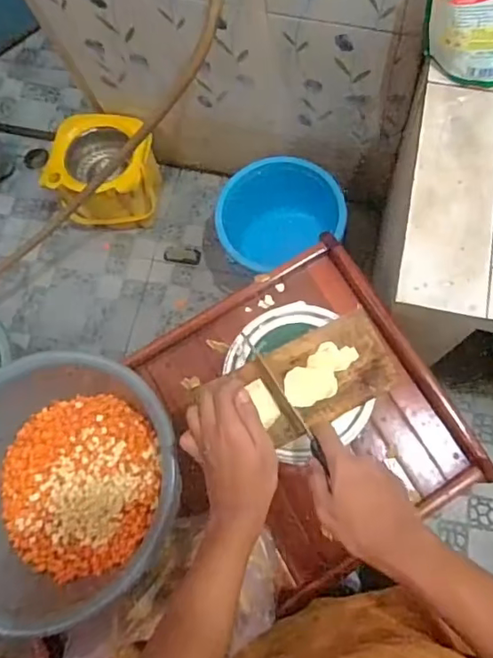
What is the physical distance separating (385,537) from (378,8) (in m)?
0.812

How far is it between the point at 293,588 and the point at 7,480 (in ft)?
1.348

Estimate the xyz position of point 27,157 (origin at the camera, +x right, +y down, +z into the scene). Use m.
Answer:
(-0.660, -0.528, 1.655)

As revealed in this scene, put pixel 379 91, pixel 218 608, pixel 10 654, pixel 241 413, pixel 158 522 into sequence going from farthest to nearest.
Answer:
pixel 10 654
pixel 379 91
pixel 158 522
pixel 241 413
pixel 218 608

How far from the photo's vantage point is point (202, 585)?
1.542ft

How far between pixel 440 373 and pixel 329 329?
31.95 inches

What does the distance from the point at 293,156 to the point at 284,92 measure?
0.167m

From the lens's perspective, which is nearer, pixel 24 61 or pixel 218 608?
pixel 218 608

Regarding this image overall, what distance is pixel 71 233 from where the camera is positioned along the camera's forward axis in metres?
1.585

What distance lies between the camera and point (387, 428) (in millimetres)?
783

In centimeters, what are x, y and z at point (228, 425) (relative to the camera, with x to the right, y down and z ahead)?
(-1.5, 8.9, 52.7)

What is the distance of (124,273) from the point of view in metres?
1.537

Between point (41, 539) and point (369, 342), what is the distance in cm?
51.3

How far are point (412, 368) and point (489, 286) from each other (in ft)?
0.545

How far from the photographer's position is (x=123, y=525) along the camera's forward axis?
75.6cm

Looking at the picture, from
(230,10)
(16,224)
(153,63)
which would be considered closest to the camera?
(230,10)

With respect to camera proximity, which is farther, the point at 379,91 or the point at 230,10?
the point at 379,91

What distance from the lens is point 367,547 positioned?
17.97 inches

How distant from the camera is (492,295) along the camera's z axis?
0.738 metres

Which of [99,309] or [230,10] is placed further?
[99,309]

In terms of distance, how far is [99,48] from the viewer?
1156 mm

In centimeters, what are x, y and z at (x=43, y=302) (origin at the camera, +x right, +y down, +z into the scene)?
(-56.1, -8.3, 156.3)

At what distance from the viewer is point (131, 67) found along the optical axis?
3.860 feet
